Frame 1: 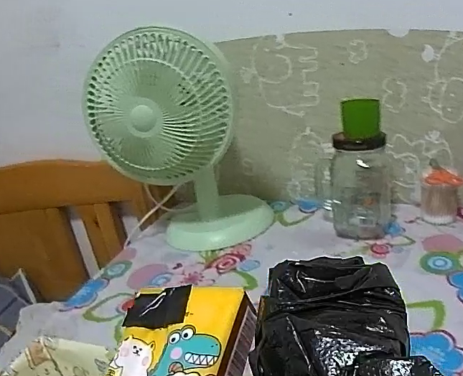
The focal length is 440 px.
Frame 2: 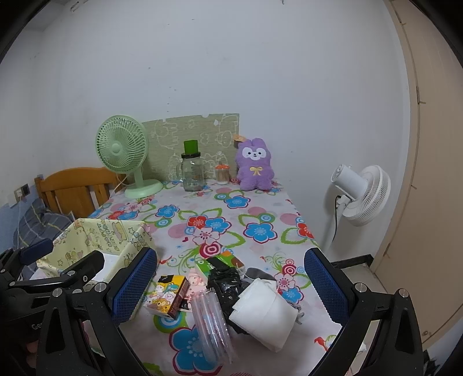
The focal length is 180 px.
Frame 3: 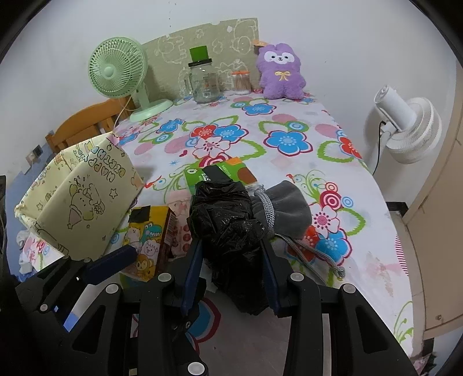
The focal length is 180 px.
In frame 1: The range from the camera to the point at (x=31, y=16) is 0.854 meters.
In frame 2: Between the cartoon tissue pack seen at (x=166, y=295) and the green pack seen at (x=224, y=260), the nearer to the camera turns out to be the cartoon tissue pack.
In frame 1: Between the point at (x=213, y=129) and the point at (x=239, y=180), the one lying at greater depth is the point at (x=239, y=180).
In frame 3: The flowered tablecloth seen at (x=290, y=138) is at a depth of 0.278 meters.
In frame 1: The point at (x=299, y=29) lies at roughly 0.666 meters from the camera.
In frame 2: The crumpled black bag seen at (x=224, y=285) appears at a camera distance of 0.223 meters.
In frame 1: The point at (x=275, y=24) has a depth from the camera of 0.678 meters.
